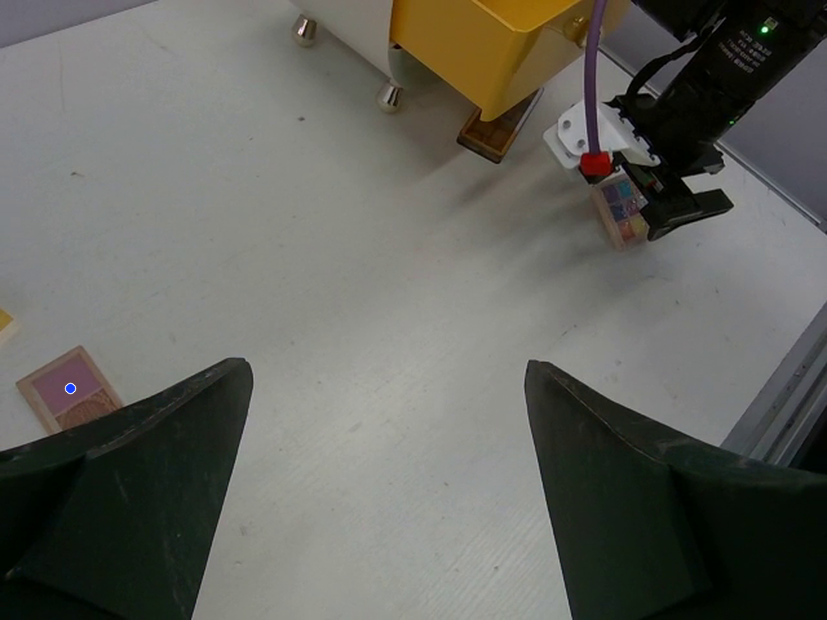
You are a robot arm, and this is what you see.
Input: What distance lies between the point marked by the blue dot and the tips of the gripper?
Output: 30.6 centimetres.
